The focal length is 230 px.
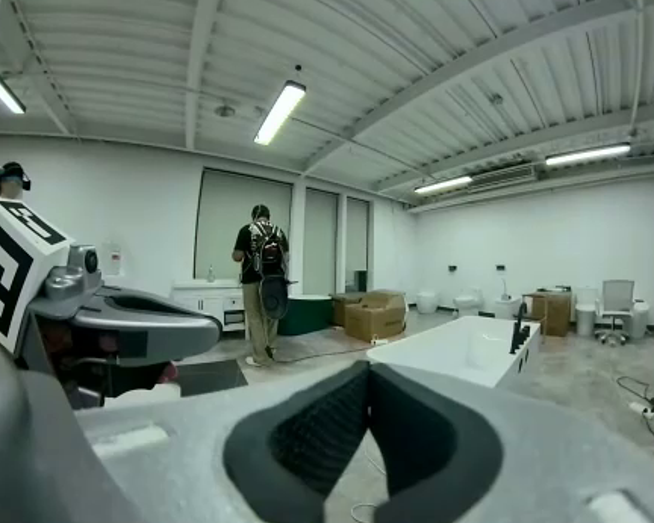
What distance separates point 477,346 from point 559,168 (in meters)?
3.797

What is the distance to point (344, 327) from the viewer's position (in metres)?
3.746

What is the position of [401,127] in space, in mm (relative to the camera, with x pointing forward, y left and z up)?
(2638, -947, 1783)

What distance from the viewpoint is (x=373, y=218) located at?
5065 millimetres

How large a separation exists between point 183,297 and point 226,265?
36.89 inches

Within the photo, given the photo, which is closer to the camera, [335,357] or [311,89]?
[311,89]

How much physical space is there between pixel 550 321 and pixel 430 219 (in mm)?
3587

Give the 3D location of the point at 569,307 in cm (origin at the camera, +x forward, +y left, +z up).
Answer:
(243.8, -384.2, -82.8)

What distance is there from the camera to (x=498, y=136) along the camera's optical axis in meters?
2.386

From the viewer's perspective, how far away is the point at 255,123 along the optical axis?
2.747m

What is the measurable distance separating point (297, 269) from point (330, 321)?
1088 millimetres

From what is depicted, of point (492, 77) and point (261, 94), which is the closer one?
point (492, 77)

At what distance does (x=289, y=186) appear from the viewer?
166.34 inches

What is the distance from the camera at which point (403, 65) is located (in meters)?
1.595

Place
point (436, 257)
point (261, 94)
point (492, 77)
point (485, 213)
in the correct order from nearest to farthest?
point (492, 77)
point (261, 94)
point (485, 213)
point (436, 257)

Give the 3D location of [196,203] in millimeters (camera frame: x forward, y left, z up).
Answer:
(3321, 2031, 862)

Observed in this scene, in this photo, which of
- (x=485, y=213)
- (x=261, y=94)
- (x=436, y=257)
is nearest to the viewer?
(x=261, y=94)

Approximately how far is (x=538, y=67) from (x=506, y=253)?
350.5cm

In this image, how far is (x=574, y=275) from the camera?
257.2cm

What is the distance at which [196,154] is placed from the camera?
3.266 metres

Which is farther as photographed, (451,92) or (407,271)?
(407,271)

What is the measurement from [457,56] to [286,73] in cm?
159.5

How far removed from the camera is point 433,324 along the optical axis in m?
3.942
